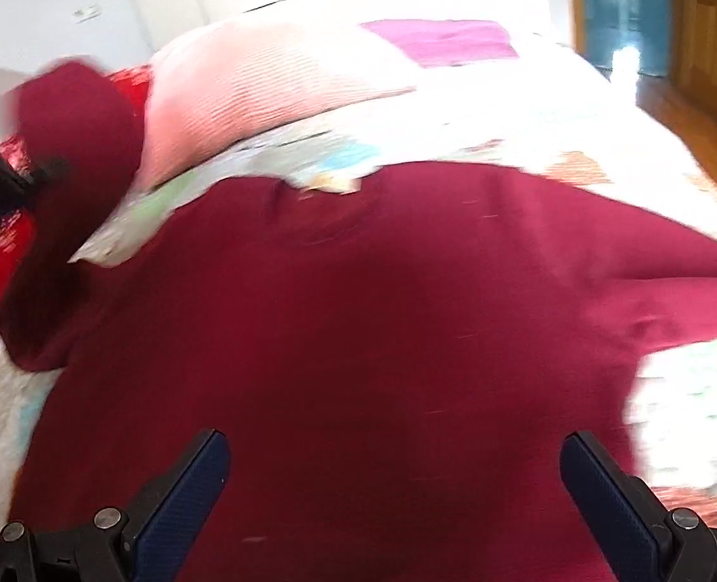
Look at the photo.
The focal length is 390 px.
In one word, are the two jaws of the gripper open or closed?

Open

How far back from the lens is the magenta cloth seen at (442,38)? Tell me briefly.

Estimated at 637 mm.

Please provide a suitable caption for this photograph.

A long-sleeved garment is spread out on a bed in front of a gripper.

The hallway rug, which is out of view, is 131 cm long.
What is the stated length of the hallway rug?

131 cm

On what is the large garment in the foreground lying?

The garment is lying on a bed with a patterned, mostly white cover.

